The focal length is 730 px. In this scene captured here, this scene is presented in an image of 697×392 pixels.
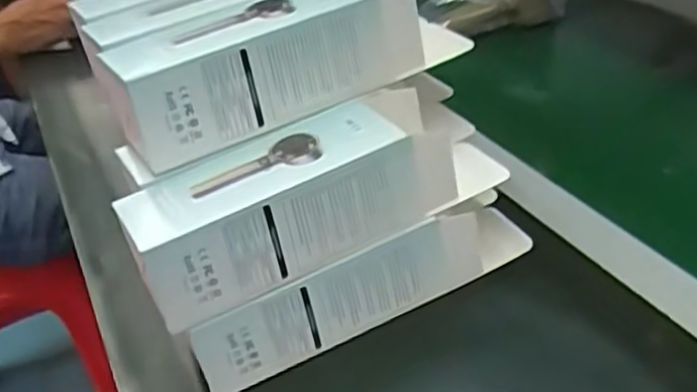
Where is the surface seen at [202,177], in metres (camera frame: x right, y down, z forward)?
(-0.080, -0.010, 0.405)

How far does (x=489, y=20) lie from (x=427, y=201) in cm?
43.4

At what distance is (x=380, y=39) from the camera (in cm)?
45.4

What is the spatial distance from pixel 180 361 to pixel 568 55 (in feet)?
1.75

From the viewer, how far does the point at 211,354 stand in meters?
0.41

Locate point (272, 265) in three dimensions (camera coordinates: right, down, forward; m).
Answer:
(-0.042, 0.038, 0.404)

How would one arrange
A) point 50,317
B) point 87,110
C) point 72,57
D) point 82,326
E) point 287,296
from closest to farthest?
point 287,296 < point 87,110 < point 72,57 < point 82,326 < point 50,317

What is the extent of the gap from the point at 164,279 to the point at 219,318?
0.142 ft

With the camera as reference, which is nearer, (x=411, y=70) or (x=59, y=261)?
(x=411, y=70)

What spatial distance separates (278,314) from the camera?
41.9 cm

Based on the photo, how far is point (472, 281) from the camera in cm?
48.1

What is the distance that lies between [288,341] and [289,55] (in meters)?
0.17

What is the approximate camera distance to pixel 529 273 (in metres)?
0.48

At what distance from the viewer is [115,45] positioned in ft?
1.43

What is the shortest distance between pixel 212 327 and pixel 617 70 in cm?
54.5

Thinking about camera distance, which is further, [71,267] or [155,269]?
[71,267]

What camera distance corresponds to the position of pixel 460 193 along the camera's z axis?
1.480ft

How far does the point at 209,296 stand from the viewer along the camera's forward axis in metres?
0.39

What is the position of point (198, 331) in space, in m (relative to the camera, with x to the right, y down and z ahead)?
(-0.082, 0.074, 0.401)

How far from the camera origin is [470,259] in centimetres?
47.3

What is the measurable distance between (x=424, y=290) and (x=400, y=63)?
0.473 ft

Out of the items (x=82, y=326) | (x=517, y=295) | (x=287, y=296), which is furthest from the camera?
(x=82, y=326)
